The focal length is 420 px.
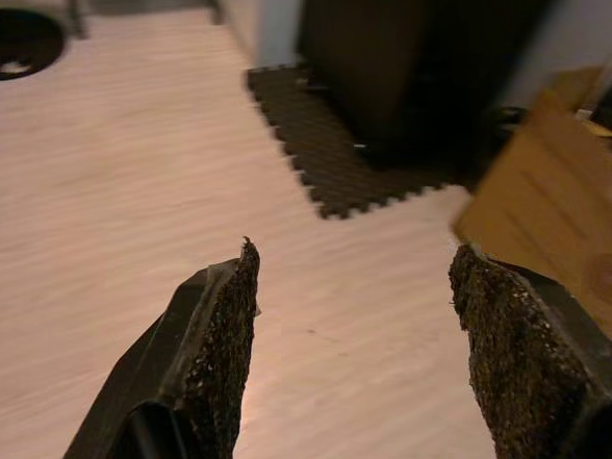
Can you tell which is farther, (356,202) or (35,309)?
(356,202)

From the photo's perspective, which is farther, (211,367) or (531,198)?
(531,198)

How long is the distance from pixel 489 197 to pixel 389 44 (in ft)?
1.18

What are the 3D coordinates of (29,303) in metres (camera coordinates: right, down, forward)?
(-0.518, 0.139, 0.810)

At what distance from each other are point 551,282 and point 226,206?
0.89 meters

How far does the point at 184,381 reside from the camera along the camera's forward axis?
0.206 feet

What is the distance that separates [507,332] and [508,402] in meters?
0.01

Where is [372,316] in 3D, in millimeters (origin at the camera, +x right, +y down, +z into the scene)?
(129, 171, 833)

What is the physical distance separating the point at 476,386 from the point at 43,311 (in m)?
0.90

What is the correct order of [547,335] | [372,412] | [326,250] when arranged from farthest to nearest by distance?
[326,250], [372,412], [547,335]

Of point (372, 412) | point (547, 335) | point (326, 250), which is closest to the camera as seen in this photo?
point (547, 335)

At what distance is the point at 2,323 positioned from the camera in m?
0.79

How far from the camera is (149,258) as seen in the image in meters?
0.86

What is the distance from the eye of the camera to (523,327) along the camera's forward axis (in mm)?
73

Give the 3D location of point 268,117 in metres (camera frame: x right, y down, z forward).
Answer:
(-0.099, -0.291, 1.109)

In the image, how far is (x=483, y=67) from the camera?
0.90 metres

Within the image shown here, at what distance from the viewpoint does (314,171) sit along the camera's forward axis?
39.76 inches

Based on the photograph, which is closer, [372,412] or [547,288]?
[547,288]

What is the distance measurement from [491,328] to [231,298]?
5.2cm

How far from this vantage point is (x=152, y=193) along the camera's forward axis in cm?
94.5

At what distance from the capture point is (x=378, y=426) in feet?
2.42

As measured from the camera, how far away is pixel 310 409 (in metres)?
0.74

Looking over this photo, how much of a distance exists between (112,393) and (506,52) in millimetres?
1032
